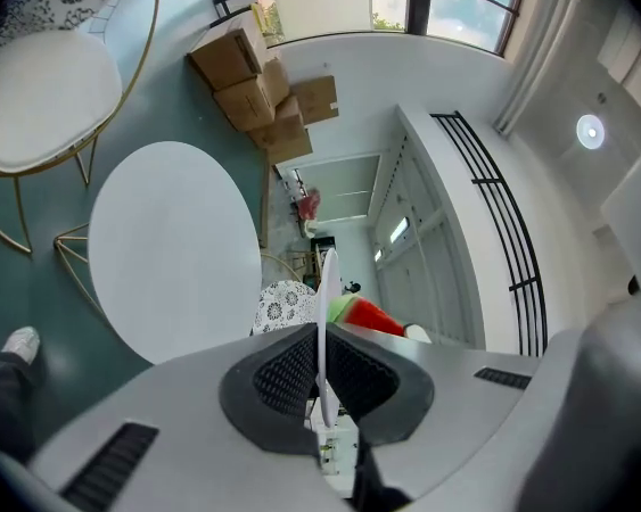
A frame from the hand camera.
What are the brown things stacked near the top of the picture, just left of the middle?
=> Cardboard boxes
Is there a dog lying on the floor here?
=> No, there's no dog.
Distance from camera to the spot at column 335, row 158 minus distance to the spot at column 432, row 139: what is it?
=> ~1.45 m
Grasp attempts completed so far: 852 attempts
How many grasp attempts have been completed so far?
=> So far, 852 grasp attempts have been completed.
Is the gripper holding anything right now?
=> Yes, it has a thin, white, plate-like object between its black fingers.
